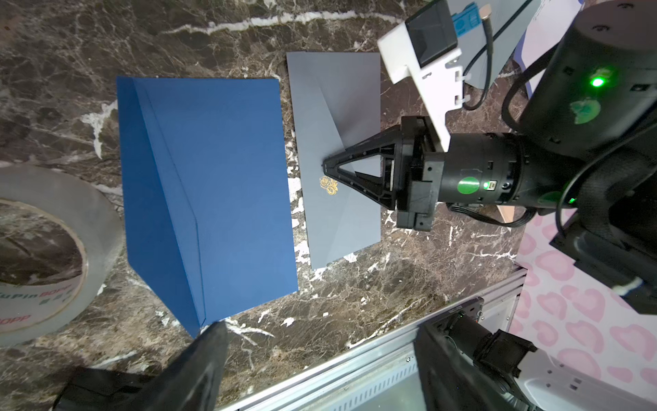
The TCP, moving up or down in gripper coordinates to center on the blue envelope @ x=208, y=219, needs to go 0.020 m down.
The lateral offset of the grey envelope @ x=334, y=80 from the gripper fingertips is 0.014 m to the right.
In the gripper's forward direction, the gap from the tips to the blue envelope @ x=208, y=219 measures 0.125 m.
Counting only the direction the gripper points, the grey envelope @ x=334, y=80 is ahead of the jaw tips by 0.202 m.
